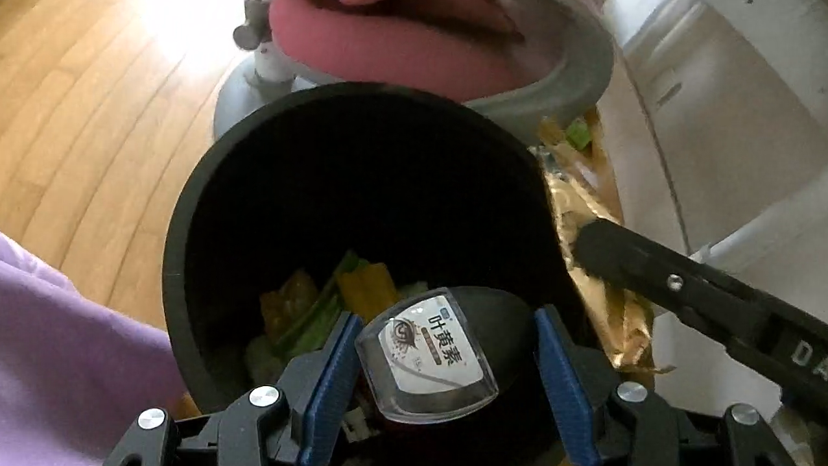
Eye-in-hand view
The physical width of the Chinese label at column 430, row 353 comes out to 2.4 centimeters.
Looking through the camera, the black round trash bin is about 35.1 centimeters away.
